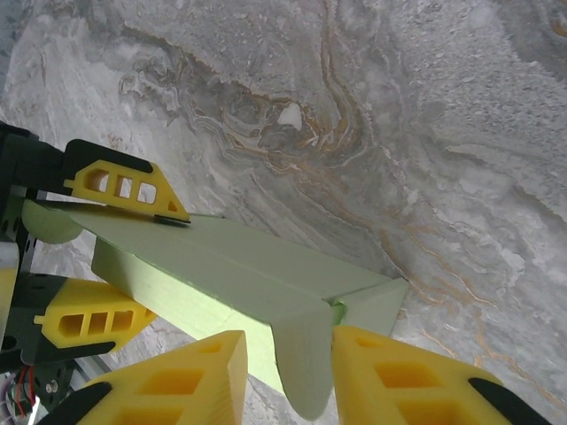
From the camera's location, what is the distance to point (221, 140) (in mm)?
288

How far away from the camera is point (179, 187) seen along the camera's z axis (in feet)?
1.020

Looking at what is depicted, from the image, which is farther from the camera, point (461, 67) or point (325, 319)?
point (461, 67)

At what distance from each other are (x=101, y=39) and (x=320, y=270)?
39.0 cm

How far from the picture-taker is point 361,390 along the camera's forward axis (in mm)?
61

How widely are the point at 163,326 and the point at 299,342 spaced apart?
242mm

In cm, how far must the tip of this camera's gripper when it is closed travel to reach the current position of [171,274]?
5.5

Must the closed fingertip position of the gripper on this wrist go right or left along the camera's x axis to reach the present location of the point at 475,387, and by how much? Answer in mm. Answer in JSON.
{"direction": "right", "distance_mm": 32}

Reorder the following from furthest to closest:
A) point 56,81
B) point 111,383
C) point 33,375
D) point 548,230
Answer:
point 56,81, point 33,375, point 548,230, point 111,383

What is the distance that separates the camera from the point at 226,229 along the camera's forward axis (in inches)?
8.89

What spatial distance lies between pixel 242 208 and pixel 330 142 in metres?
0.086

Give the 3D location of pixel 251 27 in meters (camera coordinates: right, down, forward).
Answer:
(-0.027, -0.150, 0.277)

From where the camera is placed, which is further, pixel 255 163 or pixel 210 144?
pixel 210 144

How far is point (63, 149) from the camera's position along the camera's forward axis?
1.389 feet

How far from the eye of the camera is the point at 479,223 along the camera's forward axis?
0.186 meters

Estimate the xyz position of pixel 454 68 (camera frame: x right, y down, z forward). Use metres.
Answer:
(0.097, -0.083, 0.196)

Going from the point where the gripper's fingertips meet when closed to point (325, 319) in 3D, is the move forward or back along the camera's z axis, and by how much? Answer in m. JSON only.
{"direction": "forward", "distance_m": 0.025}

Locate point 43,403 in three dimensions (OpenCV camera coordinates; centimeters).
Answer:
(-28.1, 22.2, 40.0)

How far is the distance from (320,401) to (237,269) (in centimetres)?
5.6

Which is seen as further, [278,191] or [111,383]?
[278,191]

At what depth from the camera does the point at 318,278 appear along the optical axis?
0.153 metres

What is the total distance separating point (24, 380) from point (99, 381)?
49.1 centimetres

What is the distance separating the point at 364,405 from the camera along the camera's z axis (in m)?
0.059

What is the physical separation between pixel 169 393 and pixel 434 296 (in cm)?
16.5

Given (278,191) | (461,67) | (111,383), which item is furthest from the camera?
(278,191)

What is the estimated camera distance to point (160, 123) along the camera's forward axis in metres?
0.329

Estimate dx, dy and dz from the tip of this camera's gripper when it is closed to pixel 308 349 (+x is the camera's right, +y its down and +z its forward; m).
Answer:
(0.007, 0.009, 0.019)
